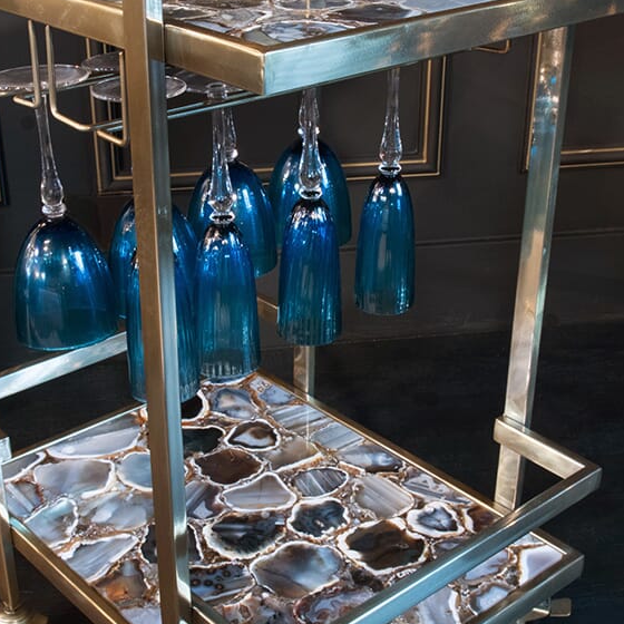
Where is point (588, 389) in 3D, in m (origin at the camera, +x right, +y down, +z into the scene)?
(0.52, 0.14, 2.06)

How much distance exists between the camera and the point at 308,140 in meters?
1.15

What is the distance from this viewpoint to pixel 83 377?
2.08m

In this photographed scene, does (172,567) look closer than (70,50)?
Yes

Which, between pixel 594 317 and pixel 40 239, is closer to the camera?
pixel 40 239

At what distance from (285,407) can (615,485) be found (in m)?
0.58

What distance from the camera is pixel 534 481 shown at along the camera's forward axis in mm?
1809

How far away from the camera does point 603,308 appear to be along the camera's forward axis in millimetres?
2322

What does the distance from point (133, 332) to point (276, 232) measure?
327 millimetres

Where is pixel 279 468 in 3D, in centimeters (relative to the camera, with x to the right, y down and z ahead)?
(-5, 21, 148)

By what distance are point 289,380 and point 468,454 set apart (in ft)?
1.27

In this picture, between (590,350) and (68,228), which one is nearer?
(68,228)

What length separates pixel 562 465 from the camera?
1303mm

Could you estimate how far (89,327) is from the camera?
1124mm

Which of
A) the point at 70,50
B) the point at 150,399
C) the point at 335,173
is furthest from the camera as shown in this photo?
the point at 70,50

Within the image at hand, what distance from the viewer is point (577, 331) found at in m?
2.28

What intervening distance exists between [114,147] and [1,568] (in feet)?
2.83

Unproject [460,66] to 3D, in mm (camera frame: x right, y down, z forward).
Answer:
(275, -456, 2031)

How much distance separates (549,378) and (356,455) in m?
0.73

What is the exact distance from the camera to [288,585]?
1.28 m

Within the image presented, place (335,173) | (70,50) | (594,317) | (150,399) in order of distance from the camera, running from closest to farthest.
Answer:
1. (150,399)
2. (335,173)
3. (70,50)
4. (594,317)

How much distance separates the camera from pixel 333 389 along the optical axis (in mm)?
2044

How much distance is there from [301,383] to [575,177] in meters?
0.84
